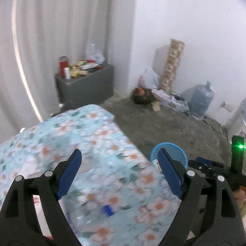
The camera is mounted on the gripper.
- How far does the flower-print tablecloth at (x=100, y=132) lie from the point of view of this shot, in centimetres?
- 43.6 centimetres
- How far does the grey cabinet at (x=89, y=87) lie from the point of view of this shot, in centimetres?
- 105.2 centimetres
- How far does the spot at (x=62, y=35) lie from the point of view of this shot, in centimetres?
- 78.0 centimetres
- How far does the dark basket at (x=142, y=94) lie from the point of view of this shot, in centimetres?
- 130.6 centimetres
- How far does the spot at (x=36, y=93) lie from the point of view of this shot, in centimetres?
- 82.5 centimetres
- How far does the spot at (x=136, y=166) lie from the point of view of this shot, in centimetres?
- 35.1 centimetres
